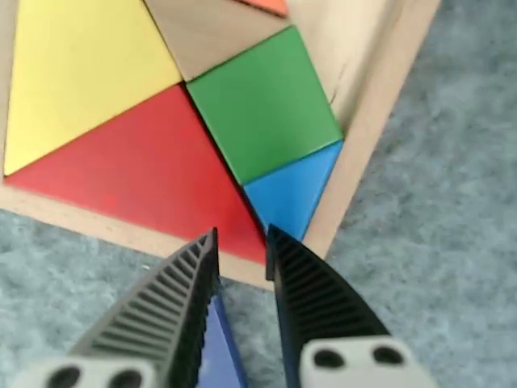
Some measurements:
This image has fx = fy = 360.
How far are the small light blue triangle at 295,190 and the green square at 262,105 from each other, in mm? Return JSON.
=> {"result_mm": 28}
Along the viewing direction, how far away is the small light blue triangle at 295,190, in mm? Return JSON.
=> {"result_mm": 116}
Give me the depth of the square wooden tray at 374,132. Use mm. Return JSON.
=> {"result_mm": 110}
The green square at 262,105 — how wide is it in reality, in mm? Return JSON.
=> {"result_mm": 35}
